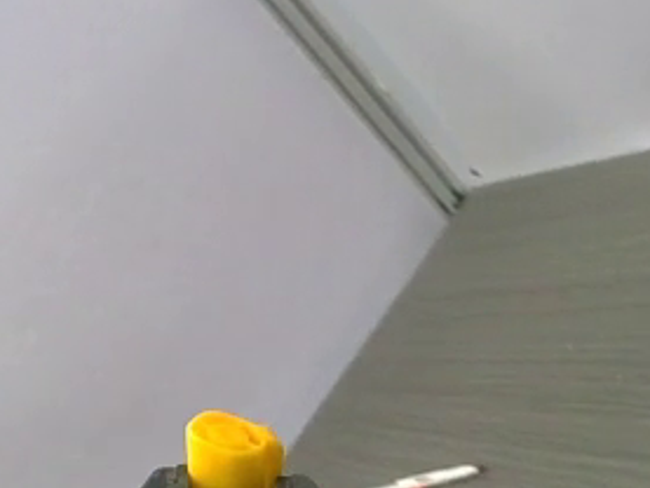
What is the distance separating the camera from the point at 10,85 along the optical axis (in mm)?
844

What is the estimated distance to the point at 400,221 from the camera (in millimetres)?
1070

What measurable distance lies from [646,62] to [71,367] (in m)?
0.57

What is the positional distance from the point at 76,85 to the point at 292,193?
249 mm

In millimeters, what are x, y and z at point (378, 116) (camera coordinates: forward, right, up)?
(1044, 56, 136)

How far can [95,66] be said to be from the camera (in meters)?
0.89

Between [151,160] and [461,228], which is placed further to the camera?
[461,228]

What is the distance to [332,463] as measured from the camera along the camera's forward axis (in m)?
0.82

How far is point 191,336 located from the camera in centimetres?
91.9

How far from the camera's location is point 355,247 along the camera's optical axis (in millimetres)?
1033

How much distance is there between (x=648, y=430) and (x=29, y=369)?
53.3cm

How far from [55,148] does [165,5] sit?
186mm

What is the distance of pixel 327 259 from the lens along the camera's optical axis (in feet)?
3.32

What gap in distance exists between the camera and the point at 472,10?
0.89 m

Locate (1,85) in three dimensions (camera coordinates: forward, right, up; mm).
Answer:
(839, -293, 142)

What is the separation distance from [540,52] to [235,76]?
0.980 ft

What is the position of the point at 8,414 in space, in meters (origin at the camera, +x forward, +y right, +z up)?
(0.812, -0.290, -0.154)

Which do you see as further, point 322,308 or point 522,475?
point 322,308

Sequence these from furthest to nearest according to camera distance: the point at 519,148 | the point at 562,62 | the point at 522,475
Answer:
the point at 519,148, the point at 562,62, the point at 522,475

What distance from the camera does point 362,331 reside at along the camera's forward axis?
40.58 inches

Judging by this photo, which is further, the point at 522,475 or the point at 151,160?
the point at 151,160

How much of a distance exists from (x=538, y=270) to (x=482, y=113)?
22.0 centimetres

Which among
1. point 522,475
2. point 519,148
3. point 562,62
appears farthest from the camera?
point 519,148
